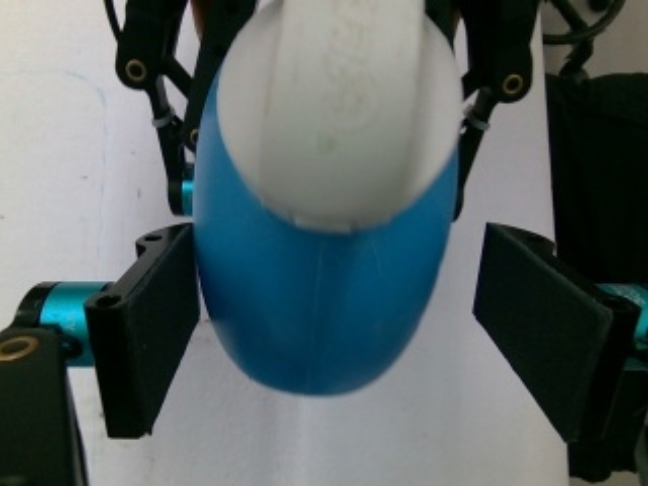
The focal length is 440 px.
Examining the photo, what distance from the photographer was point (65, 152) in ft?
0.933

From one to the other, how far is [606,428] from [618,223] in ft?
1.331

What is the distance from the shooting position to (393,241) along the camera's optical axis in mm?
99

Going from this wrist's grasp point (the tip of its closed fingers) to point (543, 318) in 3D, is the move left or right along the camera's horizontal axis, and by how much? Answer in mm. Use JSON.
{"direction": "right", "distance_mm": 38}

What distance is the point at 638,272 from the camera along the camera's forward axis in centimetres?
40.9

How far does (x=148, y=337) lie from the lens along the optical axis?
77 millimetres

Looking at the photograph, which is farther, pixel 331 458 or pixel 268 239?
pixel 331 458

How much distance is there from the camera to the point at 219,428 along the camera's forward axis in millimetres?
273

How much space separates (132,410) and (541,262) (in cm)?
8.1

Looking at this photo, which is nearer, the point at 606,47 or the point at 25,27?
the point at 25,27

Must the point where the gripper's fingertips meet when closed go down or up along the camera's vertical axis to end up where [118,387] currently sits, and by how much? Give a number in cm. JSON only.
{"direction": "down", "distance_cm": 1.7}

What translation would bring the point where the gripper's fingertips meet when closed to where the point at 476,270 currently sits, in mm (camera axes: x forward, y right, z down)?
(177, 95, 10)

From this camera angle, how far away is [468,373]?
0.935 feet

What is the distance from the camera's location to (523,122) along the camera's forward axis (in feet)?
0.996

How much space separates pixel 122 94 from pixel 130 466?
0.244 metres

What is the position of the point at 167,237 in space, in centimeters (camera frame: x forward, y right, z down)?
(9.6, -3.5, -0.1)

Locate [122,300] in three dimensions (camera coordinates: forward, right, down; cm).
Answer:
(7.1, -3.3, 1.0)

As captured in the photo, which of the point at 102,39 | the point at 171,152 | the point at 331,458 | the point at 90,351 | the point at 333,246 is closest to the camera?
the point at 90,351

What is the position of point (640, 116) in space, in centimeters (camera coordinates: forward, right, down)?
(42.7, 29.7, -11.9)

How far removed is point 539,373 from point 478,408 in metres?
0.220

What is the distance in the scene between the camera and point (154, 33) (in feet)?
0.411

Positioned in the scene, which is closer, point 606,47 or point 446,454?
point 446,454

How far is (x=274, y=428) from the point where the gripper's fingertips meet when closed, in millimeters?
197

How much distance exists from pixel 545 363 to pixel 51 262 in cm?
29.4

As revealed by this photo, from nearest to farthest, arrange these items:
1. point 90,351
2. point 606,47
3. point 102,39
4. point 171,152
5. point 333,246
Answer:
point 90,351 < point 333,246 < point 171,152 < point 102,39 < point 606,47

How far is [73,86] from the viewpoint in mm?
290

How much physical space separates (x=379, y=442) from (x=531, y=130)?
22.8 centimetres
